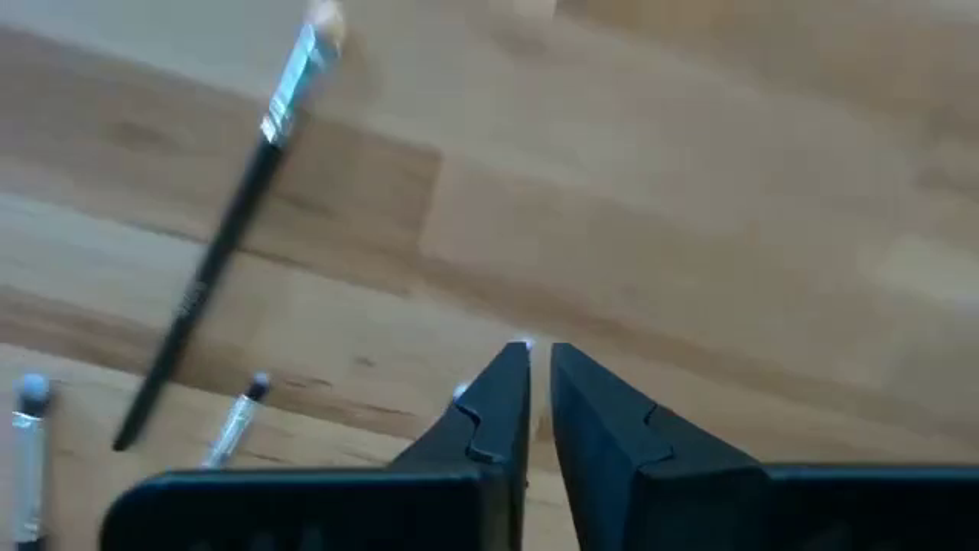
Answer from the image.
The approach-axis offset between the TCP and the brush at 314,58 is 0.05 m.
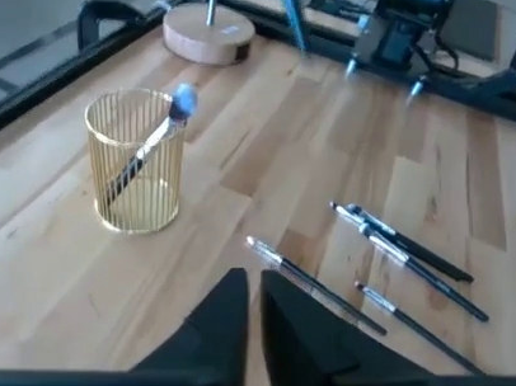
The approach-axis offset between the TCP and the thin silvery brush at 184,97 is 0.23 m.
